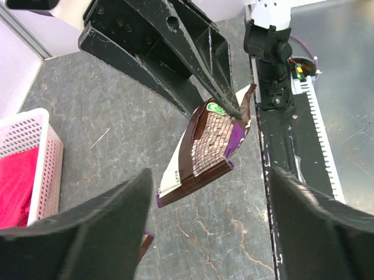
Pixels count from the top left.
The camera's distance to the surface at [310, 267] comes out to 76 millimeters.
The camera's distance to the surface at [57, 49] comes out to 938 millimeters.
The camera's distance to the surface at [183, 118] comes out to 608 millimeters.
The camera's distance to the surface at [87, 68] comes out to 832 millimeters.
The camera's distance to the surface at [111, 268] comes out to 85 millimeters.
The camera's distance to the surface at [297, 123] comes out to 504 millimeters.
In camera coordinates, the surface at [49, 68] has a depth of 893 millimeters.
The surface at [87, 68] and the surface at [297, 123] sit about 662 millimeters from each other.
